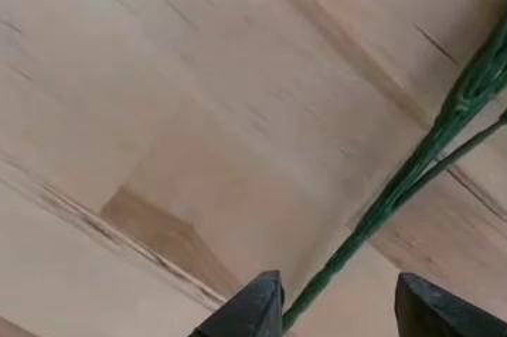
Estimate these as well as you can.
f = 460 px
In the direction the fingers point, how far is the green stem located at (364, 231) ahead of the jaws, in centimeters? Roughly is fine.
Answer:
About 5 cm.
